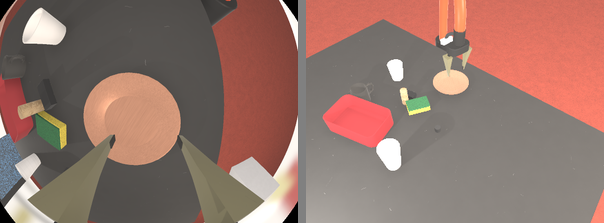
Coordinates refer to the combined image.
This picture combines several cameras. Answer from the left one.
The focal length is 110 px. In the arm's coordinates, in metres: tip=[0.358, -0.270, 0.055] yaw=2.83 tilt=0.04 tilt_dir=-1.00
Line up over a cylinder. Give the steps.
Cylinder: at (30, 108)
Going straight down, the gripper lands at: (147, 123)
Offset right in the image ≈ -0.249 m
Offset up in the image ≈ 0.037 m
Image right, in the arm's axes = (cos(yaw), sin(yaw)) = (cos(2.83), sin(2.83)) = (-0.952, 0.307)
Image up, in the arm's axes = (-sin(yaw), cos(yaw)) = (-0.307, -0.952)
Move = offset right × image right + offset up × image up = -0.249 × (-0.952, 0.307) + 0.037 × (-0.307, -0.952) = (0.226, -0.112) m
Target = tip + move = (0.358, -0.270) + (0.226, -0.112) = (0.584, -0.382) m
Length of the move = √(0.226² + (-0.112)²) = 0.252 m
Lined up already (within 0.02 m)? 0.252 ≥ 0.02, so no
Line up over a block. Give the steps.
Block: at (47, 94)
Going straight down, the gripper lands at: (147, 123)
Offset right in the image ≈ -0.214 m
Offset up in the image ≈ 0.061 m
Image right, in the arm's axes = (cos(yaw), sin(yaw)) = (cos(2.83), sin(2.83)) = (-0.952, 0.307)
Image up, in the arm's axes = (-sin(yaw), cos(yaw)) = (-0.307, -0.952)
Move = offset right × image right + offset up × image up = -0.214 × (-0.952, 0.307) + 0.061 × (-0.307, -0.952) = (0.185, -0.124) m
Target = tip + move = (0.358, -0.270) + (0.185, -0.124) = (0.543, -0.394) m
Length of the move = √(0.185² + (-0.124)²) = 0.223 m
Lined up already (within 0.02 m)? 0.223 ≥ 0.02, so no
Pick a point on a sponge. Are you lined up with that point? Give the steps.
Sponge: at (51, 130)
Going straight down, the gripper lands at: (147, 123)
Offset right in the image ≈ -0.209 m
Offset up in the image ≈ -0.016 m
Image right, in the arm's axes = (cos(yaw), sin(yaw)) = (cos(2.83), sin(2.83)) = (-0.952, 0.307)
Image up, in the arm's axes = (-sin(yaw), cos(yaw)) = (-0.307, -0.952)
Move = offset right × image right + offset up × image up = -0.209 × (-0.952, 0.307) + (-0.016) × (-0.307, -0.952) = (0.204, -0.049) m
Target = tip + move = (0.358, -0.270) + (0.204, -0.049) = (0.562, -0.319) m
Length of the move = √(0.204² + (-0.049)²) = 0.210 m
Lined up (within 0.02 m)? 0.210 ≥ 0.02, so no
